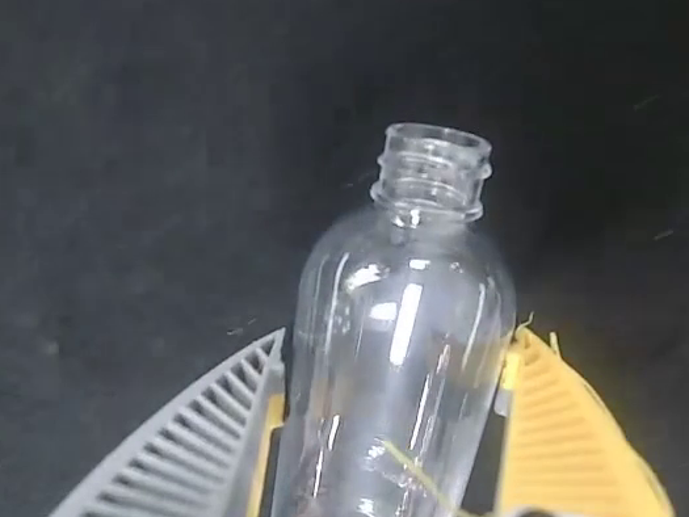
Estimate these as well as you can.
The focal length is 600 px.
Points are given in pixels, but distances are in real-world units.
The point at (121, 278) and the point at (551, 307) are 4.2 inches apart.
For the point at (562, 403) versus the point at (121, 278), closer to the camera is the point at (562, 403).
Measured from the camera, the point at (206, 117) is 5.1 inches away.
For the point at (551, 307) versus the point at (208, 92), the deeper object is the point at (551, 307).
